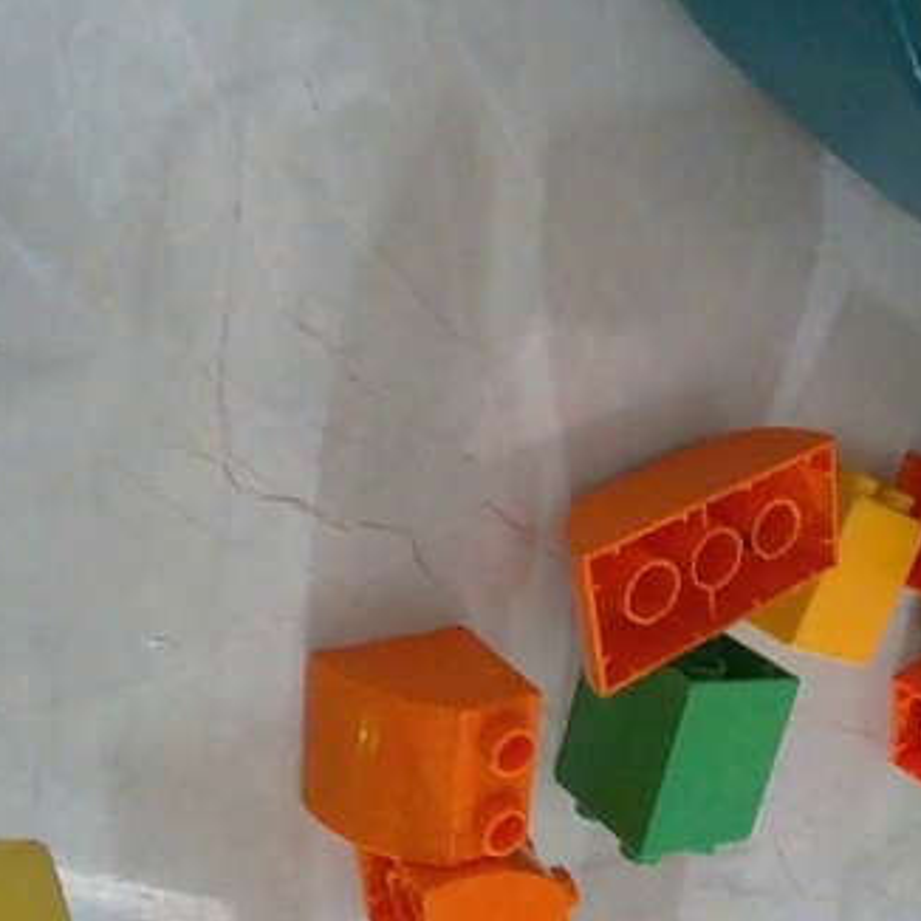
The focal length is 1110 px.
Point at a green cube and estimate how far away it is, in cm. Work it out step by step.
Location: (679, 747)
Edge pixels: (631, 861), (701, 649)
Size in pixels = √((701 − 631)² + (861 − 649)²) = 223 px
Physical size ≈ 4.4 cm
Depth = focal length × physical size / size in pixels = 1110 × 4.4 / 223 = 21.9 cm
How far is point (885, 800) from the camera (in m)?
0.327
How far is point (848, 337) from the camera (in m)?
0.254
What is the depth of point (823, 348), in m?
0.250
